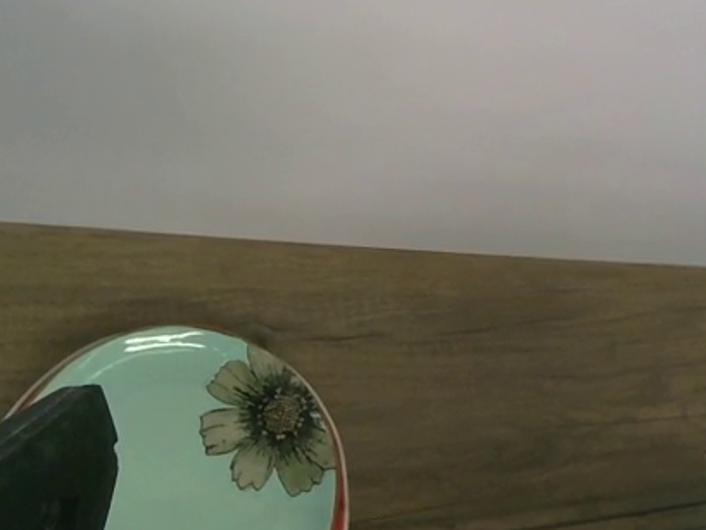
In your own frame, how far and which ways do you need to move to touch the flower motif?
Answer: 91 mm to the left, 268 mm down and 267 mm forward
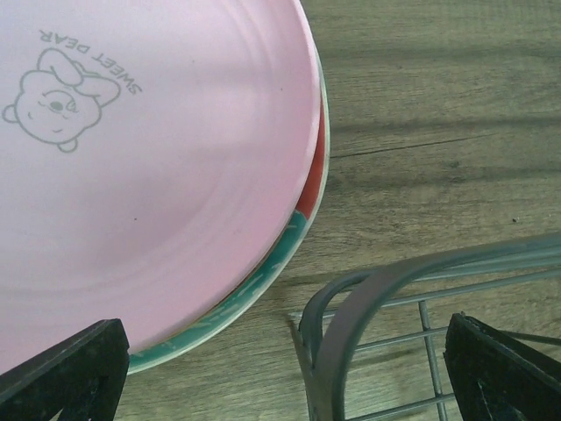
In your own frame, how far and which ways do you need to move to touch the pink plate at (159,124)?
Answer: 52 mm to the left, 45 mm up and 72 mm forward
